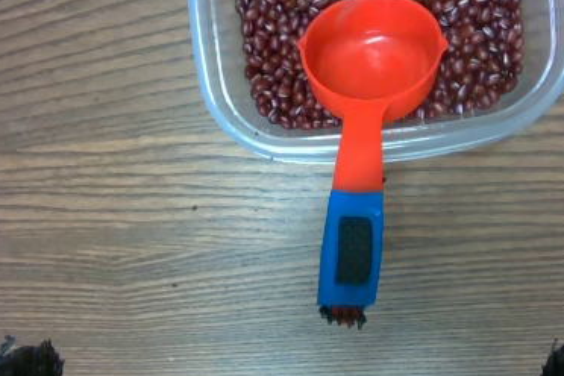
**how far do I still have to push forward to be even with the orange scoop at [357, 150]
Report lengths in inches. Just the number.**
5

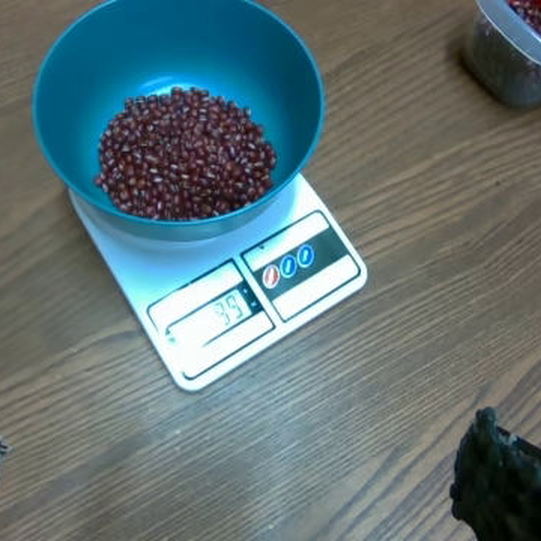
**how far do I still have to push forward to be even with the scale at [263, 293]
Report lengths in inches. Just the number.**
9

